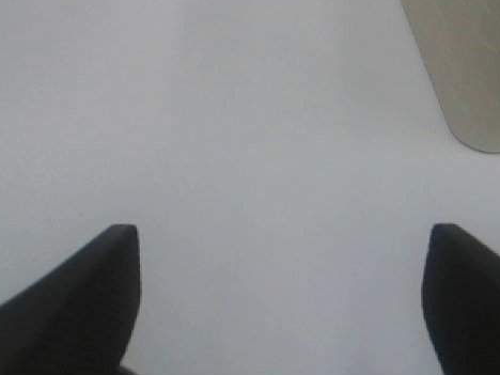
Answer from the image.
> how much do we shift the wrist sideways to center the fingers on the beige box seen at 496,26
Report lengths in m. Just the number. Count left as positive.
-0.140
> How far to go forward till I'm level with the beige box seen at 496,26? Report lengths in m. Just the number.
0.235
